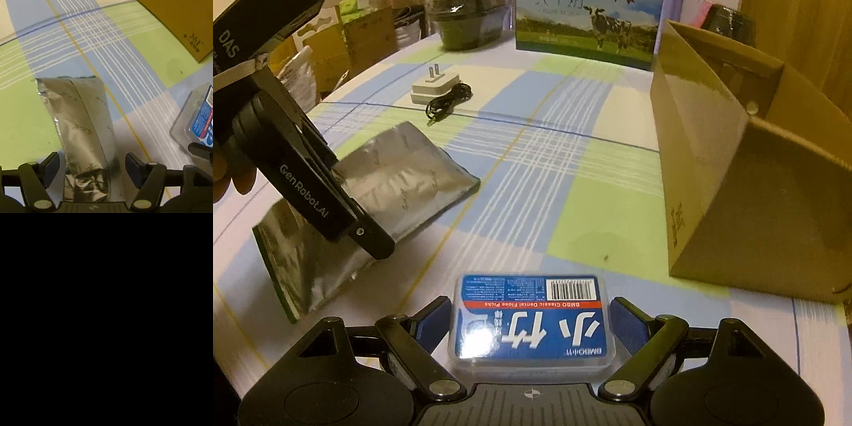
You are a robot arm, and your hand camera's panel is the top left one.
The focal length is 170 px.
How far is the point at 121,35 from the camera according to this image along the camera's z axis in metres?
0.241

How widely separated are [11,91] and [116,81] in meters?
0.131

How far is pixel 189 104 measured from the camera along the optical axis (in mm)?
201

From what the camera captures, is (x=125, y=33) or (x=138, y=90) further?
(x=125, y=33)

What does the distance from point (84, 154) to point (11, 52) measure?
18.1cm

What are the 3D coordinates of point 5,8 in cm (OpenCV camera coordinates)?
(-17.2, -17.6, 22.4)

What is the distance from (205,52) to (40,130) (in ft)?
0.852

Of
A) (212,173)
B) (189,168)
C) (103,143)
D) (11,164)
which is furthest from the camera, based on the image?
(212,173)

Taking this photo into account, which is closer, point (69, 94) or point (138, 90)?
point (69, 94)

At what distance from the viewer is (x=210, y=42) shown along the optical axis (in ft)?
0.684

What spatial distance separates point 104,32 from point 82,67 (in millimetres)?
72

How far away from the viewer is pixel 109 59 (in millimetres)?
222

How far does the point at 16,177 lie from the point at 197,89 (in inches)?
8.94

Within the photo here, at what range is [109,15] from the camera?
25.2cm

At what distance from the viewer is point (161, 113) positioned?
8.18 inches

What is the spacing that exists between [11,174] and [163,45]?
26.1 centimetres

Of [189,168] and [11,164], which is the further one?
[11,164]

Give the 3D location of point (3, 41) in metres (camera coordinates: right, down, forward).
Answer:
(-0.148, -0.098, 0.204)

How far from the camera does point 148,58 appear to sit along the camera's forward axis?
23.5 cm

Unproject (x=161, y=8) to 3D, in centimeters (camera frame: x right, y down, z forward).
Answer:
(9.7, -16.8, 24.8)

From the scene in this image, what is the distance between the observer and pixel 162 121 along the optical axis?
0.204m

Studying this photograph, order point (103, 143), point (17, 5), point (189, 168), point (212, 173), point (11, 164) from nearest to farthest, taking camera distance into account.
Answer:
point (189, 168)
point (103, 143)
point (11, 164)
point (212, 173)
point (17, 5)

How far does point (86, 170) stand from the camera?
109 mm
